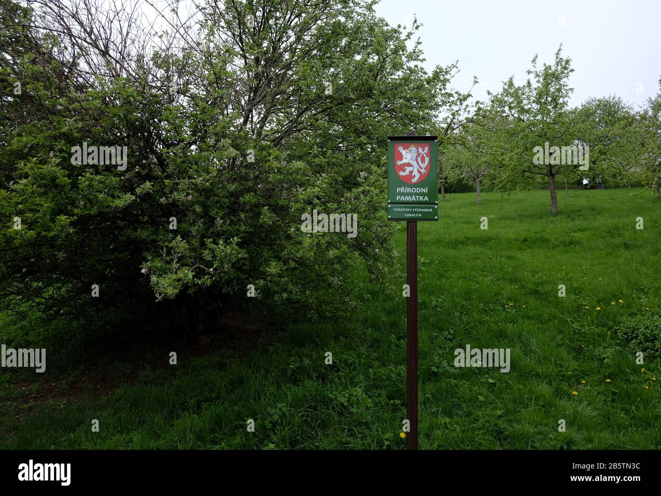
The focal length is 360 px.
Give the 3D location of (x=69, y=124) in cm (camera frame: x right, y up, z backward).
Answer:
(-331, 156, -451)

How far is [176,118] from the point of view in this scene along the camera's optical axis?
497cm

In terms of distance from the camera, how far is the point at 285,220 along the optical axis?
5505 millimetres

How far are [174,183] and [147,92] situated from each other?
52.5 inches

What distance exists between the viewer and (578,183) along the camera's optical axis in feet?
134

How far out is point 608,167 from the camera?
1922 cm

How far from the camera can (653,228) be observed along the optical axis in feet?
44.6

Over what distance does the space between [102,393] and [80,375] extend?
1020 millimetres

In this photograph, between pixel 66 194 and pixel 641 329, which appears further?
pixel 641 329

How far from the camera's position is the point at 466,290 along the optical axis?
9630 millimetres

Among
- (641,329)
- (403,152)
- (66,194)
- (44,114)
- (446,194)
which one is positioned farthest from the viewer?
(446,194)

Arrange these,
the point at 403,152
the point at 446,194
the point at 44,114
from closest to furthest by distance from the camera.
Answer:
1. the point at 403,152
2. the point at 44,114
3. the point at 446,194

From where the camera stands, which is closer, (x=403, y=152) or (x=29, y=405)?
(x=403, y=152)

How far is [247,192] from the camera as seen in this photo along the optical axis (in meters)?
5.46

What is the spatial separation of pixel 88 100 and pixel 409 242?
4.83m

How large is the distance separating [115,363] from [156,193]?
146 inches

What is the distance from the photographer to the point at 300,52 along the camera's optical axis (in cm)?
741

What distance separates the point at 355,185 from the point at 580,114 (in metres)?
18.5

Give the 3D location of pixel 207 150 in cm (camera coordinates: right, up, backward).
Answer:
(-173, 138, -501)

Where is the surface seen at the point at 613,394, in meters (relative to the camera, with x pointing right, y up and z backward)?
(4.34, -2.24, -5.49)

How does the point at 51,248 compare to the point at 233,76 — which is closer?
the point at 51,248

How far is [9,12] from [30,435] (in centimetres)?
609

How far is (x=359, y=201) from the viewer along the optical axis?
5587 millimetres
